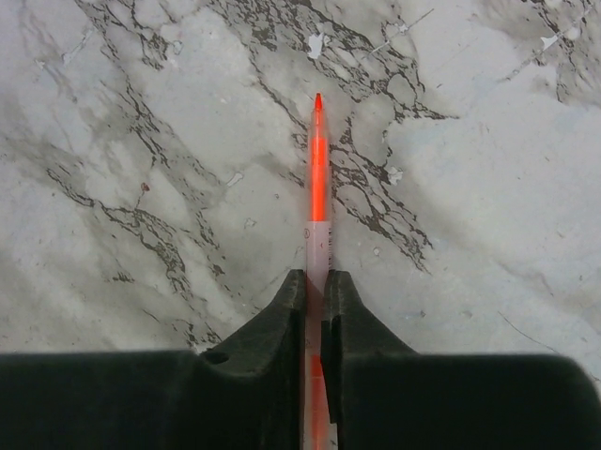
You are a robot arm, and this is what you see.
Question: Estimate the true distance between the spot at [236, 47] and the spot at [473, 373]. Reply in plain English.
Answer: Estimated: 146 mm.

Question: How far is the orange-red pen at [317, 178] from me, looking through this camera? Reply in plain English.
Answer: Around 148 mm.

Question: How far does the camera sit from the spot at [301, 249]? Reply in plain English.
Answer: Roughly 153 mm.

